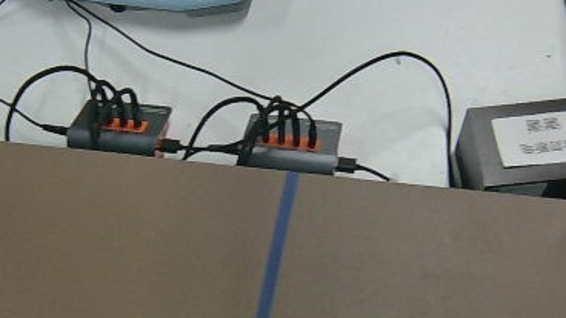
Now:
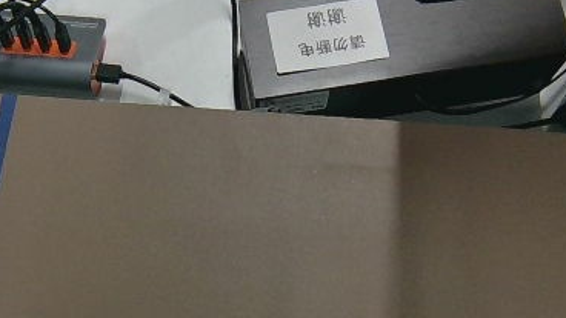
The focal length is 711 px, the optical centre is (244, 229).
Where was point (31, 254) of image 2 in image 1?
[313, 294]
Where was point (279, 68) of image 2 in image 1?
[504, 163]
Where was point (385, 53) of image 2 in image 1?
out of view
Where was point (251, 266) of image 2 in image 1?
[499, 316]
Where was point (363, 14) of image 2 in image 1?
out of view
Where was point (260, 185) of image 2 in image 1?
[504, 250]
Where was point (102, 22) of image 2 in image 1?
[339, 125]
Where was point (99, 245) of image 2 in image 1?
[369, 290]
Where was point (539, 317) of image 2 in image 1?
out of view
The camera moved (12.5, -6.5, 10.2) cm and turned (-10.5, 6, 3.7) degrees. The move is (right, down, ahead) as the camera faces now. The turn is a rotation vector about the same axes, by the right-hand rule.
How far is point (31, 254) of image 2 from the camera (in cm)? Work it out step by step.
Match in image 1: (313, 294)
Lens distortion: small
Without the rotation = (313, 294) rotated by (10.5, -6, -3.7) degrees = (238, 161)
Disparity in x = 238 − 31 = 207 px
Pixels from centre = 238 − 244 = -6 px
Depth = (focal length × move right − pixels from centre × move ahead) ÷ disparity = (711 × 12.5 − (-6) × 10.2) ÷ 207 = (8887.5 − (-61.2)) ÷ 207 = 8948.7 ÷ 207 = 43.2 cm
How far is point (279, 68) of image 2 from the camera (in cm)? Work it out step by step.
Match in image 1: (504, 163)
Lens distortion: small
Without the rotation = (504, 163) rotated by (10.5, -6, -3.7) degrees = (421, 18)
Disparity in x = 421 − 279 = 142 px
Pixels from centre = 421 − 244 = 177 px
Depth = (focal length × move right − pixels from centre × move ahead) ÷ disparity = (711 × 12.5 − 177 × 10.2) ÷ 142 = (8887.5 − 1805.4) ÷ 142 = 7082.1 ÷ 142 = 49.9 cm
